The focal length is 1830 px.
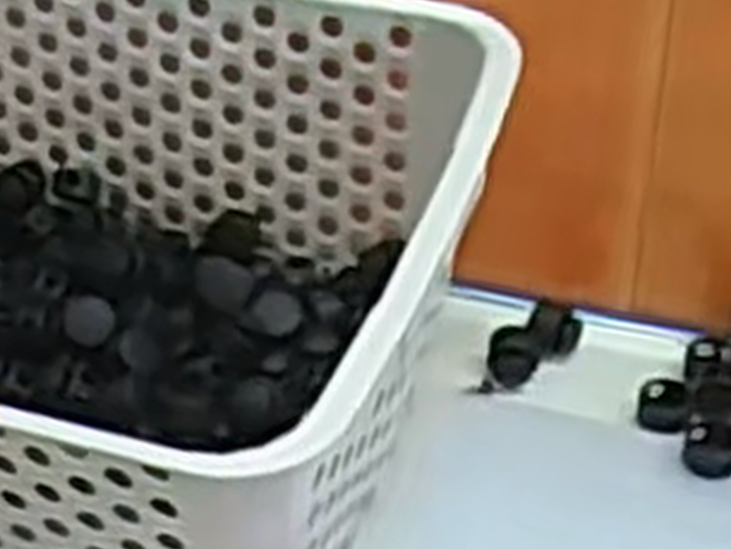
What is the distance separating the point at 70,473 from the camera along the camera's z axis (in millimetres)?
456

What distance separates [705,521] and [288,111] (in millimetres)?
186

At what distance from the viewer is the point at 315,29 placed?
590 millimetres

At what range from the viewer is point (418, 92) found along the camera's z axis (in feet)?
1.923

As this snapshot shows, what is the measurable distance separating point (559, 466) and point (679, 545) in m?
0.046

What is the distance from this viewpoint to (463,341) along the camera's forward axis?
617 mm

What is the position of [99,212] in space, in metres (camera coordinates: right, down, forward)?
(-0.092, -0.022, 0.632)

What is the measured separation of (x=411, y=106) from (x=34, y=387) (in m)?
0.149

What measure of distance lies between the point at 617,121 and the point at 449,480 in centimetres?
12.5

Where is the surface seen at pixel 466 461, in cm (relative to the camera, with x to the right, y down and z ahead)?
(3.1, 5.7, 56.9)

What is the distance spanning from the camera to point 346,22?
588 millimetres

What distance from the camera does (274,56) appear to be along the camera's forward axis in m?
0.597

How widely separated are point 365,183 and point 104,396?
4.63 inches

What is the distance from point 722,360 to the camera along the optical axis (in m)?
0.606

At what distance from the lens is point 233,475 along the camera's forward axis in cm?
43.5

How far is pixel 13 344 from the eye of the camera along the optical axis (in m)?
0.582

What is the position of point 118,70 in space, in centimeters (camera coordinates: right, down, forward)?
(-8.4, -6.9, 62.0)

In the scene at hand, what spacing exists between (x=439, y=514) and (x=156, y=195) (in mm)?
167
